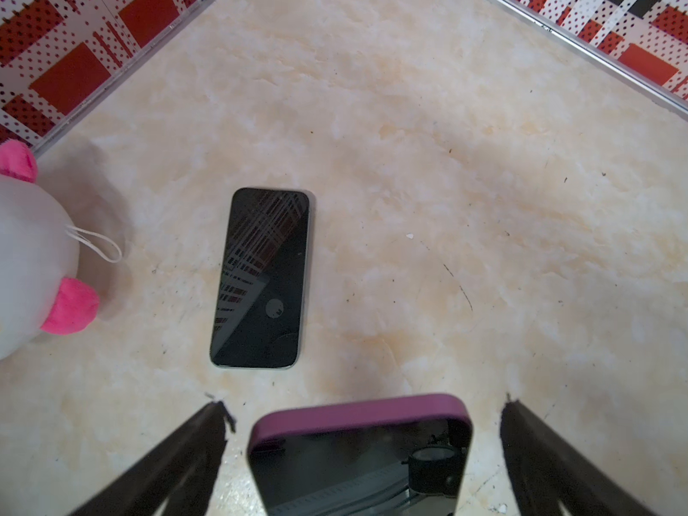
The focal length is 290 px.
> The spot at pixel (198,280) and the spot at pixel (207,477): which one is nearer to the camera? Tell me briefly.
The spot at pixel (207,477), I think.
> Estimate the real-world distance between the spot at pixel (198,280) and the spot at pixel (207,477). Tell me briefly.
I'd say 0.194 m.
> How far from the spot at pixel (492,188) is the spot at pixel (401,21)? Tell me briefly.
Roughly 0.223 m in a straight line.
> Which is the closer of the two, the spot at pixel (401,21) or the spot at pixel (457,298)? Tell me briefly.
Looks like the spot at pixel (457,298).
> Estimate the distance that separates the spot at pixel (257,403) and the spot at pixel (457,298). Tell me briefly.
It's about 0.192 m.
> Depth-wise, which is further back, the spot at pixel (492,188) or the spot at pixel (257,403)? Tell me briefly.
the spot at pixel (492,188)
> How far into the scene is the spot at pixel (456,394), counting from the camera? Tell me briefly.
About 0.245 m.
